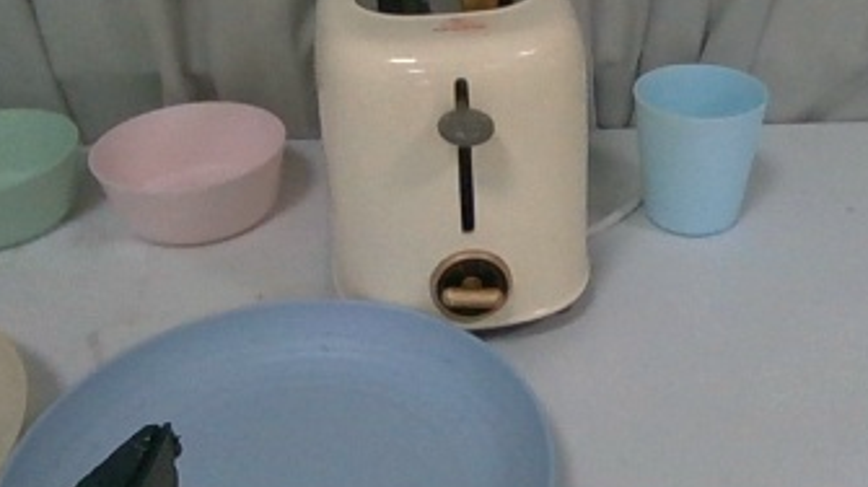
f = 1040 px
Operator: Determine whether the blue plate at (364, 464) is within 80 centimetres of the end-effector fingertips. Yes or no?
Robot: Yes.
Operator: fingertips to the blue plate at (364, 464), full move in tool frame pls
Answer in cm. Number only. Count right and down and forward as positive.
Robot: -5.7, 26.0, 25.9
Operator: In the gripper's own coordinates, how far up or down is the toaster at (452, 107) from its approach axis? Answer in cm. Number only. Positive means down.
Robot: 12.8
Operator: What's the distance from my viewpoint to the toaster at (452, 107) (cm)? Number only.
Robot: 46.6
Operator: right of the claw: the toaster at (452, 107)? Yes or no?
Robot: No.
